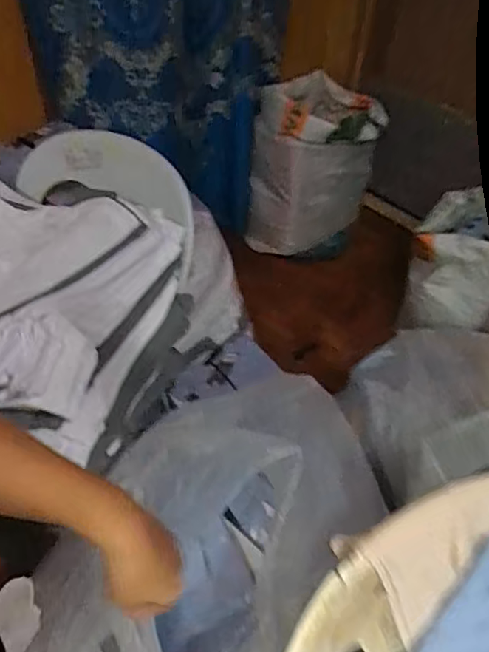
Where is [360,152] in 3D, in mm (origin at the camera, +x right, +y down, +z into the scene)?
(377, -561, 1680)

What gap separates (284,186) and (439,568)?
4.619 feet

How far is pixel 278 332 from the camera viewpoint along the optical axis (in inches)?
66.27

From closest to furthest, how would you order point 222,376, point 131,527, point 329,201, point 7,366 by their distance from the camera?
point 131,527
point 7,366
point 222,376
point 329,201

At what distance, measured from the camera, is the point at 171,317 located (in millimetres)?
852

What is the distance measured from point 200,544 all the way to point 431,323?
1.000 meters

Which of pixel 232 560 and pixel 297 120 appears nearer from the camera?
pixel 232 560

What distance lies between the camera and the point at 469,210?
5.095 feet

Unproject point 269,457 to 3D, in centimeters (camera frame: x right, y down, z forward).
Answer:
(2.9, 15.6, 61.3)

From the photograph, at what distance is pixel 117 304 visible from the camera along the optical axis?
735mm

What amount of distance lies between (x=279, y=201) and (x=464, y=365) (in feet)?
2.930

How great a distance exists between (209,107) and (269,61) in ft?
1.006

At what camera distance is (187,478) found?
24.02 inches

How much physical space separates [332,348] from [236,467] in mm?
1023

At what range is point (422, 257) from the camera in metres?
1.414

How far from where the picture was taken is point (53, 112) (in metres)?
1.474

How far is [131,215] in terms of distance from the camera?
2.498ft

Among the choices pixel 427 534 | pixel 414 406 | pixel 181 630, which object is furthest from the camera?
pixel 414 406

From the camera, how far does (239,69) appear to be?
1.728 metres

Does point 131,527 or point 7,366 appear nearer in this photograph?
point 131,527

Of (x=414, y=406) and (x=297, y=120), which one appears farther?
(x=297, y=120)

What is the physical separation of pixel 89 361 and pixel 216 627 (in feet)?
1.299

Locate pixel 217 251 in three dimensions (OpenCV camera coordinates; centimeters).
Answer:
(-6.7, -18.5, 129.4)
